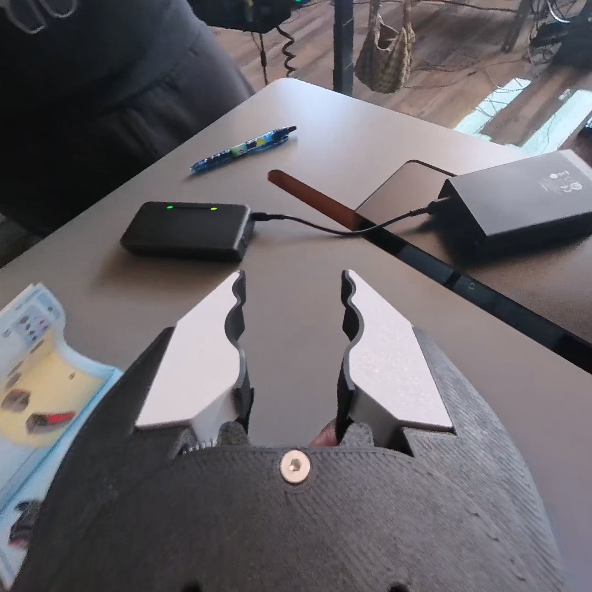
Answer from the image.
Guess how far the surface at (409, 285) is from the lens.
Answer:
20.3 centimetres.
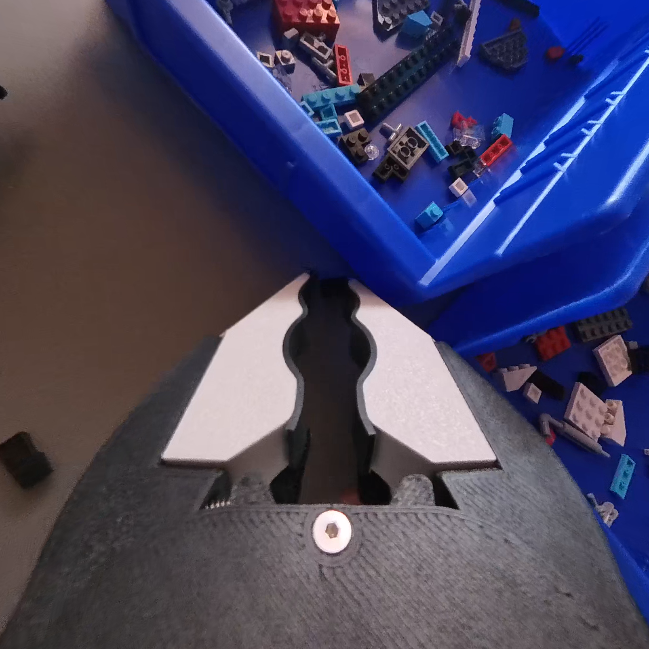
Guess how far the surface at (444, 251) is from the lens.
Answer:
11.3 centimetres.
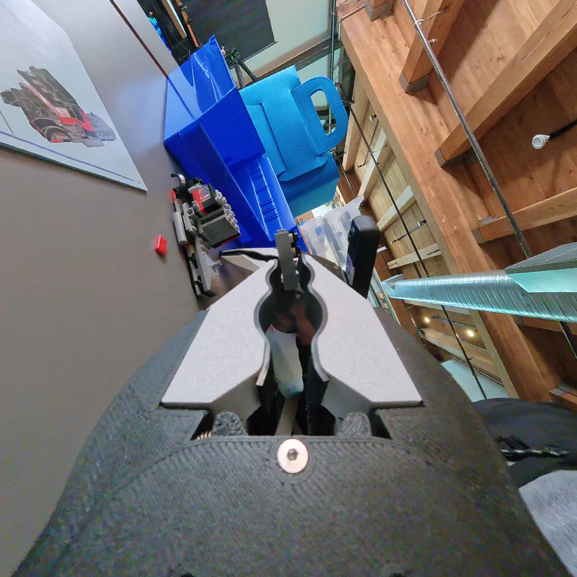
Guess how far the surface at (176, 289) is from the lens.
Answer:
19.2 centimetres.
